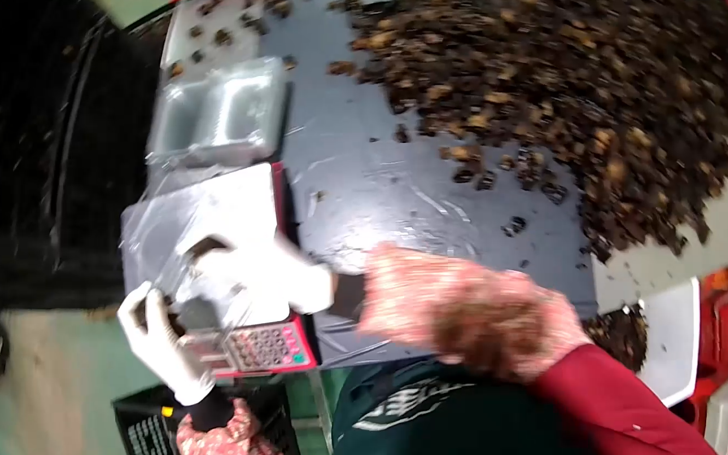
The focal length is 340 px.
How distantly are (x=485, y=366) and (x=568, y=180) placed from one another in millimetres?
396

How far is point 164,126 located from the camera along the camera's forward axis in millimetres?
545

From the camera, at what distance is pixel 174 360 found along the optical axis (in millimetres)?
286

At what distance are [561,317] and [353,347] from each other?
0.330 meters

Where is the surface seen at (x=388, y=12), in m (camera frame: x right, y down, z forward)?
(0.042, -0.440, 0.580)

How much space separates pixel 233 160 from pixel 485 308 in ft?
1.508

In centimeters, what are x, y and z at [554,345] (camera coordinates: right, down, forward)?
(16.3, 10.0, 24.1)

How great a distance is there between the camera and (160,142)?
0.538 metres

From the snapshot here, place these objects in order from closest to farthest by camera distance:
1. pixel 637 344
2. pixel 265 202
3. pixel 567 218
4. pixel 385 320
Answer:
pixel 385 320 < pixel 265 202 < pixel 567 218 < pixel 637 344

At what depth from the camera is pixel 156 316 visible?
293 mm

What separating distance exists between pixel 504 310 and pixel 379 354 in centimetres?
27.6

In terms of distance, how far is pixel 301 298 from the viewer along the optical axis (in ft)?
0.961

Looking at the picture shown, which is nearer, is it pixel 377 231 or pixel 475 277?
pixel 475 277

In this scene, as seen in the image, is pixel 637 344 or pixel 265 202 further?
pixel 637 344

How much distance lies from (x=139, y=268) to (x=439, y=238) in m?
0.483

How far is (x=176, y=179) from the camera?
455 millimetres

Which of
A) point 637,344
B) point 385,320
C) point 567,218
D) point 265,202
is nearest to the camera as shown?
point 385,320

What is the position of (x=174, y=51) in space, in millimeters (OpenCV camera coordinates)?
(-470, -440, 646)

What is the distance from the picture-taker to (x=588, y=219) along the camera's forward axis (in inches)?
18.95

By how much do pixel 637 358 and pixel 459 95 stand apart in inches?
40.51

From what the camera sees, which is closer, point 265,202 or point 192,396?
point 192,396

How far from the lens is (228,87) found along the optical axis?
1.786 feet

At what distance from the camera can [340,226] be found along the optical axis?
53.8cm
